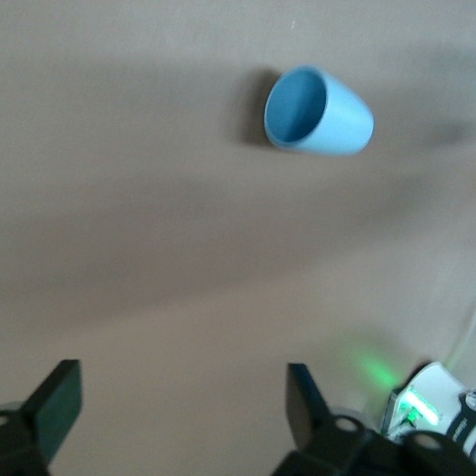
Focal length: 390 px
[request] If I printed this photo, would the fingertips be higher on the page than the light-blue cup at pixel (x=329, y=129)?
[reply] No.
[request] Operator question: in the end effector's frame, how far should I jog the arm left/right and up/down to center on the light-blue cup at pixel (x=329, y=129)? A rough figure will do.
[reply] Right by 12 cm, then up by 15 cm.
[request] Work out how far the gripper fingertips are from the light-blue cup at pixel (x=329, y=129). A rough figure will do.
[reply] 27 cm.
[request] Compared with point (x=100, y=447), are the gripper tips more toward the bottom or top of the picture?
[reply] Top.
